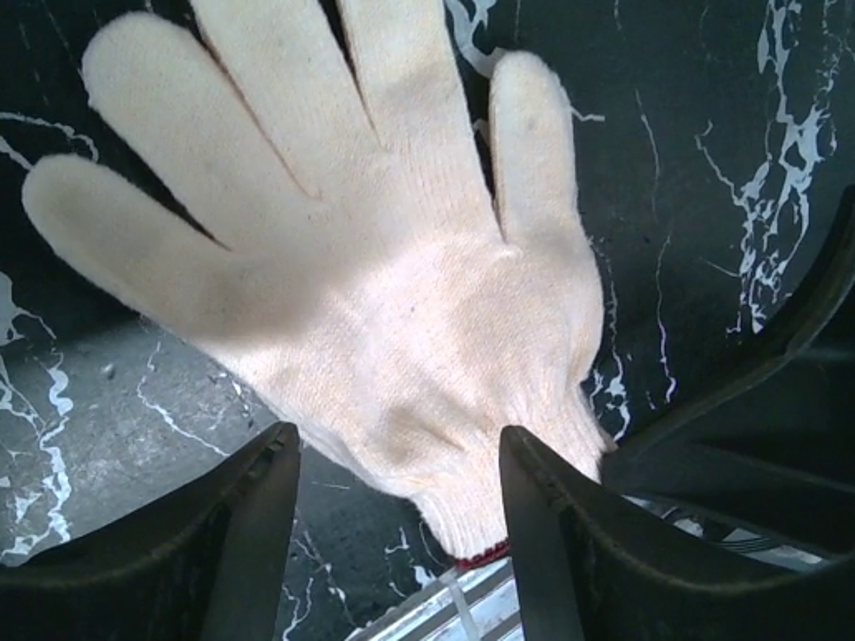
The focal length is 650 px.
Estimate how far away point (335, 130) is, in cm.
17.6
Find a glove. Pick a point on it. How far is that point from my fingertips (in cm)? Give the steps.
Where the fingertips would meet: pixel (398, 438), depth ~ 14.9 cm
Glove: pixel (408, 317), depth ~ 20.3 cm
Forward = object depth - fingertip depth = 20.3 - 14.9 = 5.4 cm
Right of the fingertips ~ 0.3 cm
Down from the fingertips ~ -3.1 cm
Total distance = sqrt(forward**2 + right**2 + down**2) = sqrt(5.4**2 + 0.3**2 + (-3.1)**2) = 6.2 cm
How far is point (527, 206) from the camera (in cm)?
20.7
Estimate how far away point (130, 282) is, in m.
0.164
